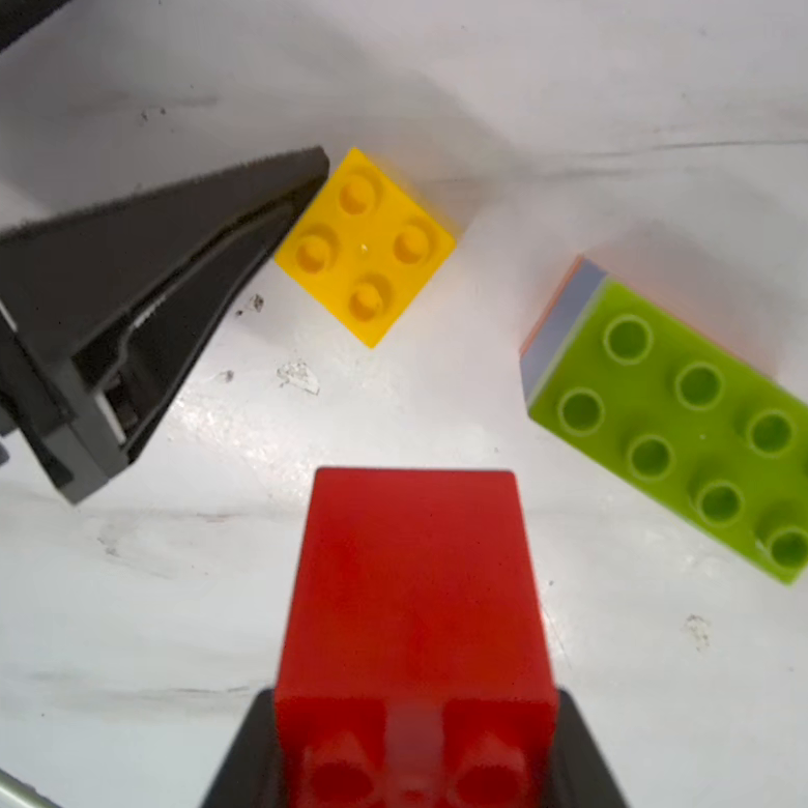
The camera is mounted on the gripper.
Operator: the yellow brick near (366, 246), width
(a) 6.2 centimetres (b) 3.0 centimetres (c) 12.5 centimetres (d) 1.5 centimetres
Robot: b
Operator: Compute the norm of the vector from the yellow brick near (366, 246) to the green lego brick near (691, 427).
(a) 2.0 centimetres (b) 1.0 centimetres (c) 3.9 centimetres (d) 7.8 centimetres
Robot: d
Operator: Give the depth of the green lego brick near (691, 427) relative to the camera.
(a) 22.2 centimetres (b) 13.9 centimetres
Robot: b
